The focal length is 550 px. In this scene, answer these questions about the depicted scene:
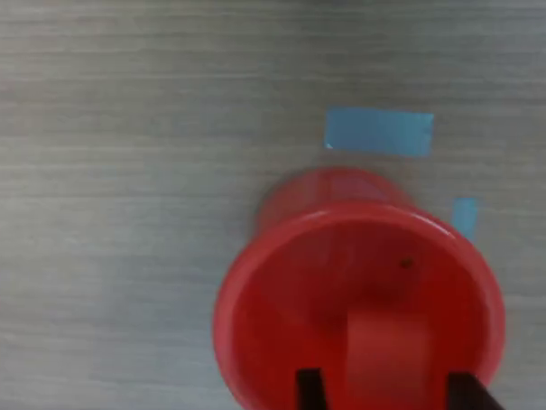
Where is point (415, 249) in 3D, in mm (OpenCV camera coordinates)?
(62, 20, 241)

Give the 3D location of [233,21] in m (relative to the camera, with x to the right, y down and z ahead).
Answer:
(-0.016, -0.072, 0.219)

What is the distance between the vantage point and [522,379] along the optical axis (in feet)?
0.891

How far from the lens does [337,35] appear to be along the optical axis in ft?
0.720

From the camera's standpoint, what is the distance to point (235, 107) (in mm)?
230

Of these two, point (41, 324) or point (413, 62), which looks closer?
point (413, 62)

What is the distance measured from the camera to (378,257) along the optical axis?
24.4cm

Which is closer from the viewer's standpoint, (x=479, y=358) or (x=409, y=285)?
(x=479, y=358)

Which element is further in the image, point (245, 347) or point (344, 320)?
point (344, 320)

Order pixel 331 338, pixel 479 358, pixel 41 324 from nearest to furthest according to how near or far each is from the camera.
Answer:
pixel 479 358
pixel 331 338
pixel 41 324

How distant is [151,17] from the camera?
0.719 feet

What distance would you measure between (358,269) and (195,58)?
114mm

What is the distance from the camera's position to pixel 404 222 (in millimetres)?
166

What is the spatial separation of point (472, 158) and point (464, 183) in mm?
11

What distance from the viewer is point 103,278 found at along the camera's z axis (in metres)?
0.259

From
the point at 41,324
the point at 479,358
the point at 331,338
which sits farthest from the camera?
the point at 41,324

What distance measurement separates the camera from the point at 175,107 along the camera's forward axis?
0.231 meters

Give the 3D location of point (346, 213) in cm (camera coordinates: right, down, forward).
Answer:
(2.2, 0.3, 16.6)

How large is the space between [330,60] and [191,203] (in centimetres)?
8.5

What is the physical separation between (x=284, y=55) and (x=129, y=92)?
0.066 m

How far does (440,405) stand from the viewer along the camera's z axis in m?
0.198

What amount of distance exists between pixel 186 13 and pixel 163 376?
0.565 ft

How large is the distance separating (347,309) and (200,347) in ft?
0.250
